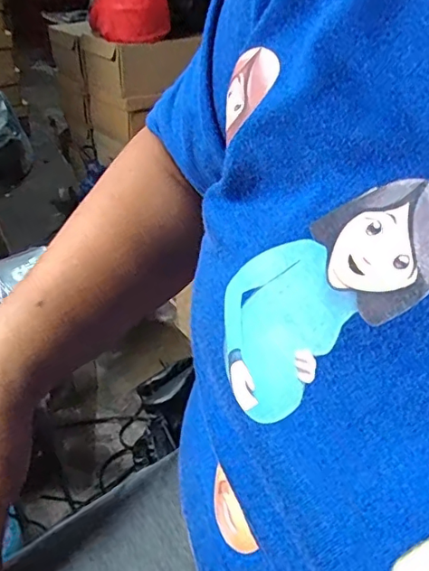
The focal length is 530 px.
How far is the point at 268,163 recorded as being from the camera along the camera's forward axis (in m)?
0.191

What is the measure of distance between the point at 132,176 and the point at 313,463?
22.2 centimetres

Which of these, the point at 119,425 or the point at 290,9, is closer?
the point at 290,9

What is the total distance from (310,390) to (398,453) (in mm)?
29

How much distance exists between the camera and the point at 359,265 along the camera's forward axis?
161 mm

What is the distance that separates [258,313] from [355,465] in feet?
0.179

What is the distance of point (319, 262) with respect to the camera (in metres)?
0.168

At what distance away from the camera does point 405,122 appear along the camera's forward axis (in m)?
0.166

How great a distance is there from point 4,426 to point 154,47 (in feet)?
3.080

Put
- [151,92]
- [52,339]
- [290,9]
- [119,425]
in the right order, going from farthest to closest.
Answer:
[151,92] → [119,425] → [52,339] → [290,9]

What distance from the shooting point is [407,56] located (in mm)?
165

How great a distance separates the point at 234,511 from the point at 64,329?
142 mm

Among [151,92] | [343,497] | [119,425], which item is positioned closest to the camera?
[343,497]

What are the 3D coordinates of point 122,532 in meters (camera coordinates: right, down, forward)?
(-0.052, 0.141, 0.311)

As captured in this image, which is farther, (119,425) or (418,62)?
(119,425)

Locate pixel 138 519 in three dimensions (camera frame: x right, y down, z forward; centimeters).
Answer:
(-4.4, 13.6, 31.7)

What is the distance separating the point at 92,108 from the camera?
3.643 ft

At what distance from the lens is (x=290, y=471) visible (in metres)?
0.153

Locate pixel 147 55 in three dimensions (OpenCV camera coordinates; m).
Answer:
(-0.135, -0.461, 1.035)

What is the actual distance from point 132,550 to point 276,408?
0.621ft

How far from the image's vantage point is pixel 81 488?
81.0 centimetres

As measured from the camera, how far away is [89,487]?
2.673 ft

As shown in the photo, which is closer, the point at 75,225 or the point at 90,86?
the point at 75,225
